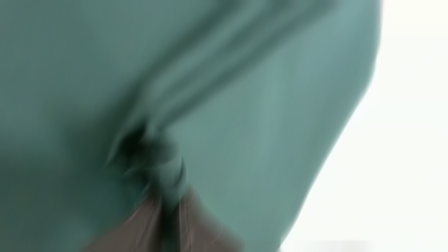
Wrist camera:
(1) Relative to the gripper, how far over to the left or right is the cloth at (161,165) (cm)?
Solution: left 0.5 cm
